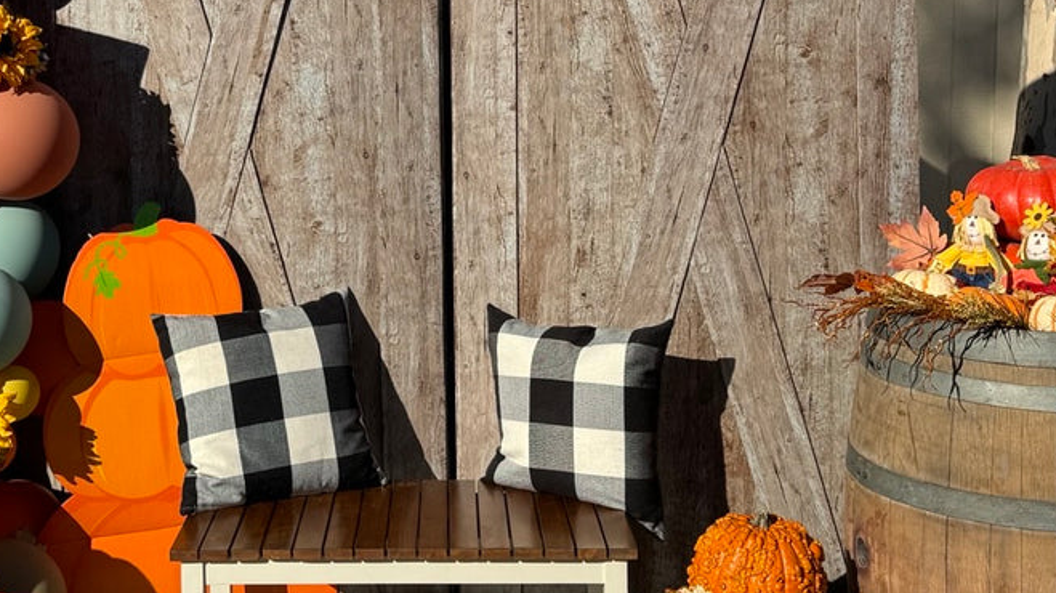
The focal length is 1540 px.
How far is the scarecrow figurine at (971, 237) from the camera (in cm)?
297.5
